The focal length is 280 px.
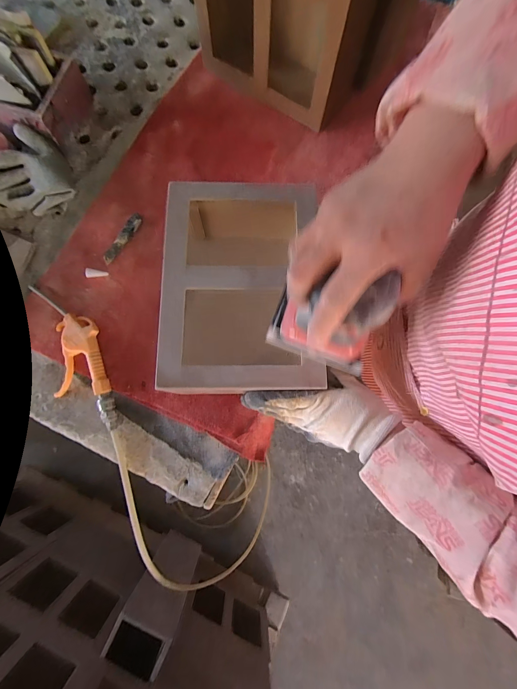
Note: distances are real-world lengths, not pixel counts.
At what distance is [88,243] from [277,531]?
112.9 cm

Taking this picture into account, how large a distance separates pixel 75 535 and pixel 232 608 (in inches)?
20.66

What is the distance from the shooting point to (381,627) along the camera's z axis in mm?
1020

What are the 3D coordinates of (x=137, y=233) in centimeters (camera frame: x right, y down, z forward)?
(-21.1, -19.4, 49.5)

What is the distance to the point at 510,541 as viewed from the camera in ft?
0.763

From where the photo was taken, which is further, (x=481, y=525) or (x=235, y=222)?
(x=235, y=222)

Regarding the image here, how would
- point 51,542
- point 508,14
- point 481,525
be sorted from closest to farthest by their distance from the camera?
1. point 508,14
2. point 481,525
3. point 51,542

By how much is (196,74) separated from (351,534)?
1.512m

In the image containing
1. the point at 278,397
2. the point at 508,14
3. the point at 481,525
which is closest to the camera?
the point at 508,14

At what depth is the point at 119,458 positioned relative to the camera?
43.3cm

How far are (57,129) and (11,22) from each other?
13.8 cm

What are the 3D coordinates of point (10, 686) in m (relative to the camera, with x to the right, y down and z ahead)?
(-0.422, 0.580, 0.484)

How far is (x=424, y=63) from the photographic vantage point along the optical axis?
18.9cm

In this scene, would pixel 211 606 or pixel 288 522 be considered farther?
pixel 288 522

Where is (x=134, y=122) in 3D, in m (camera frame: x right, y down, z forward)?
(-0.242, -0.431, 0.554)

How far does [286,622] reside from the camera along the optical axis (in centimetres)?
98.8

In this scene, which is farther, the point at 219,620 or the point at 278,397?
the point at 219,620

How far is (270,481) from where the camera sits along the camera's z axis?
115.3cm

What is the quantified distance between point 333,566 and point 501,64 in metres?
1.370

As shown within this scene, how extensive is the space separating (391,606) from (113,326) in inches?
54.53

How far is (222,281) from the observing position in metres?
0.357

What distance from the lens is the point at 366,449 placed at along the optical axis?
326 mm

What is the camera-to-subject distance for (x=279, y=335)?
32.4 centimetres
